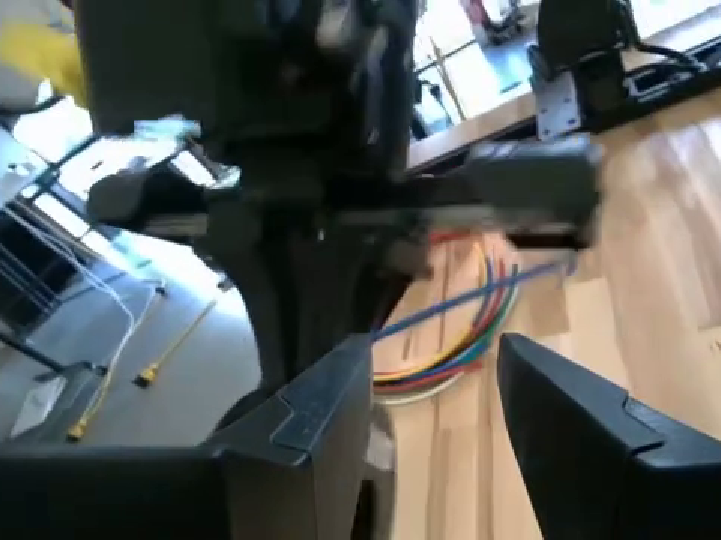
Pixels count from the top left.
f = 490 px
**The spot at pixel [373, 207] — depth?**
Depth: 170 millimeters.

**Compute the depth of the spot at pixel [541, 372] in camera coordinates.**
Close to 79 millimeters.

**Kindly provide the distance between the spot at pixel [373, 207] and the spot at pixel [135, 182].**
Somewhere around 97 millimeters.

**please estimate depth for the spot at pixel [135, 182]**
About 196 millimeters from the camera.

